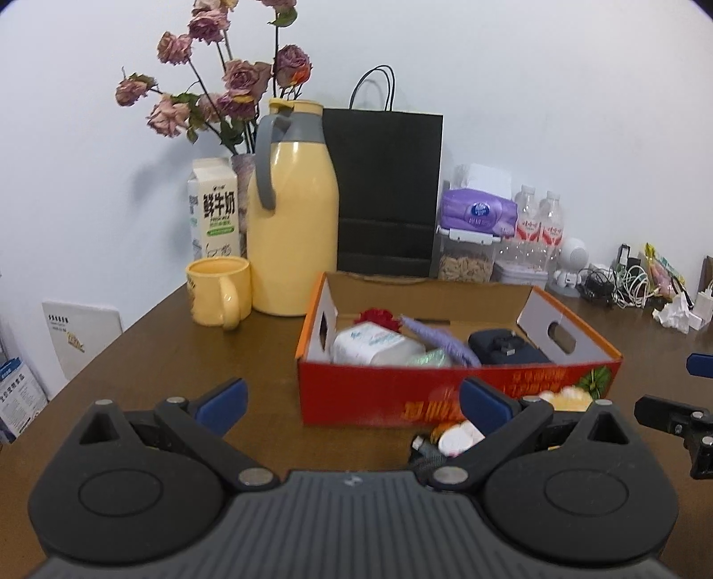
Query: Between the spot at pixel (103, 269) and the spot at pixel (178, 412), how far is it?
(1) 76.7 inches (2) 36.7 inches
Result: 2
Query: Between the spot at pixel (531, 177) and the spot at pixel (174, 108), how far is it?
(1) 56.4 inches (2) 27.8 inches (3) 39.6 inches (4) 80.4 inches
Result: 2
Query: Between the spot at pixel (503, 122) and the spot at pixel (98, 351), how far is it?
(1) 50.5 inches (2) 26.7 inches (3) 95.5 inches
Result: 1
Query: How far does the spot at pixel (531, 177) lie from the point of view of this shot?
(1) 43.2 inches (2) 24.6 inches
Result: 2
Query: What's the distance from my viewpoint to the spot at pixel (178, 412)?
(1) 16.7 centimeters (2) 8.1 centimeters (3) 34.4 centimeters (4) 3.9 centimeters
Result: 2
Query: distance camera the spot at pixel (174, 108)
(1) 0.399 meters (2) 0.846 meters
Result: 1
